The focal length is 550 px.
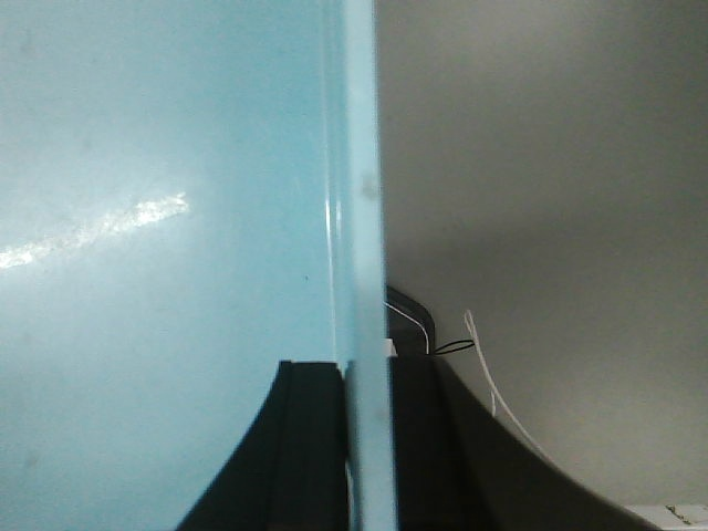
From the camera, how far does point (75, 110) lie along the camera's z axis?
0.570 ft

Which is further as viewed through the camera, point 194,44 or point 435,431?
point 194,44

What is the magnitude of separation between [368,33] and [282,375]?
0.075 meters

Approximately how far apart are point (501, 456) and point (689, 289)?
119.2 cm

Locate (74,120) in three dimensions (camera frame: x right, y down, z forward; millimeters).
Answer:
(-87, -40, 174)

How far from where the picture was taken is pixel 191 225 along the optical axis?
0.581 ft

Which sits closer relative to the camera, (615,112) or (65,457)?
(65,457)

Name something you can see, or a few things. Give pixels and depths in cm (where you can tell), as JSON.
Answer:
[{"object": "thin white cable", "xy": [487, 376]}, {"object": "turquoise box", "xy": [166, 199], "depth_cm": 17.6}, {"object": "grey floor", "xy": [553, 166]}]

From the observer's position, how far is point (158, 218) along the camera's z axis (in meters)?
0.176

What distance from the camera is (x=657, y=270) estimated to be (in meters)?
1.079

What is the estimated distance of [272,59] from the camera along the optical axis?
0.602ft

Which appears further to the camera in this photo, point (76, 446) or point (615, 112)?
point (615, 112)

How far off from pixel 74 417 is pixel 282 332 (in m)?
0.072

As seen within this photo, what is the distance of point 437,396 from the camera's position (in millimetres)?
99

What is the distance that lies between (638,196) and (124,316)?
3.454 ft

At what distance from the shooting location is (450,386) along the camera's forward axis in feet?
0.331

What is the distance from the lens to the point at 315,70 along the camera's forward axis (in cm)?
19.5

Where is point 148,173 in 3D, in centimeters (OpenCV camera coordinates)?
(-6.5, -2.4, 17.5)
